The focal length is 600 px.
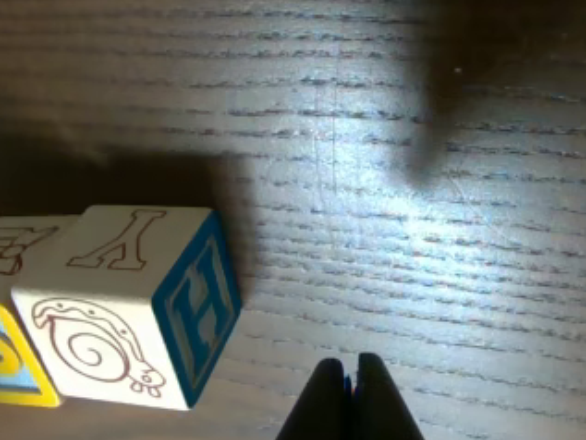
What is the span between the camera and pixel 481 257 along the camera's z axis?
12.0 centimetres

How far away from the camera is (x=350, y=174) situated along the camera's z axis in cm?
11.8

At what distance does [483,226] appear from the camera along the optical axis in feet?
0.378

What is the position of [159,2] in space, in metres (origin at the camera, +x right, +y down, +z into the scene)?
(-0.024, -0.040, 0.110)

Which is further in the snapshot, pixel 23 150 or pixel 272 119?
pixel 23 150

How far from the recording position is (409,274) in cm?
12.7

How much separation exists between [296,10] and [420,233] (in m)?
0.050

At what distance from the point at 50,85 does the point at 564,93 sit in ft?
0.330

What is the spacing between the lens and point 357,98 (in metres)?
0.108

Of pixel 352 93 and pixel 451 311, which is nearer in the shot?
pixel 352 93

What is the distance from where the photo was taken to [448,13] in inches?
3.76

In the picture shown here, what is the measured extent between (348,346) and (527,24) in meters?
0.084

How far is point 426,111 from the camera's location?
0.106 meters

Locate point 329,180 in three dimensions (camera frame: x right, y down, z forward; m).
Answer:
(0.008, -0.008, 0.120)

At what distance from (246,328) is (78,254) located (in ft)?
0.150

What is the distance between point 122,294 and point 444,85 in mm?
68

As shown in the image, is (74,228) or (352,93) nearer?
(352,93)

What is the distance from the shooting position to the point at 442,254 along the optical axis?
122mm

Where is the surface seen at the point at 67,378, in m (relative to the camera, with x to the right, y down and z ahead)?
(-0.046, 0.032, 0.128)

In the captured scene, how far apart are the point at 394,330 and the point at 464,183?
42 millimetres

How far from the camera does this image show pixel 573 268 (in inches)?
4.52
